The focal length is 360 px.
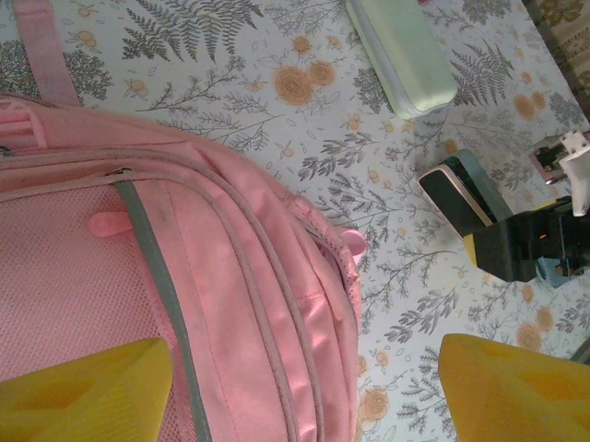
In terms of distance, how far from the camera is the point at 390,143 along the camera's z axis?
41.2 cm

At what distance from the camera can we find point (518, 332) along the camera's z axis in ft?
1.373

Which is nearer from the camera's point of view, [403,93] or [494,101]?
[403,93]

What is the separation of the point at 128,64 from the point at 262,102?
0.126m

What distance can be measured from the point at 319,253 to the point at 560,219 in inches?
8.49

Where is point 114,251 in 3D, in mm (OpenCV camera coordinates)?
(-99, 16, 192)

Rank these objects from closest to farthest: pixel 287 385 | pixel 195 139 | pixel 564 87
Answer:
pixel 287 385
pixel 195 139
pixel 564 87

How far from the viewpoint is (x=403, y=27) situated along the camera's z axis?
1.306ft

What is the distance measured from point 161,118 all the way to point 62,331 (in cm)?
20.4

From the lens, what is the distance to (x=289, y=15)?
1.317 ft

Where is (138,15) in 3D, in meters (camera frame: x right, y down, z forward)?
(-0.151, -0.195, 0.336)

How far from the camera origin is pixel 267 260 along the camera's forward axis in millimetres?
247

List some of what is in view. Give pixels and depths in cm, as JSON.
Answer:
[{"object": "stapler", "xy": [457, 189], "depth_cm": 37.4}]

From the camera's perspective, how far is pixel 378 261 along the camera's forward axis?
0.370m

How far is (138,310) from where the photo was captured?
0.188 metres

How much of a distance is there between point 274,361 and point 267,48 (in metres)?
0.315

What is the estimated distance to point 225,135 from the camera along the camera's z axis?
34.0cm

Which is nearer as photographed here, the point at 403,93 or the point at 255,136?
the point at 255,136
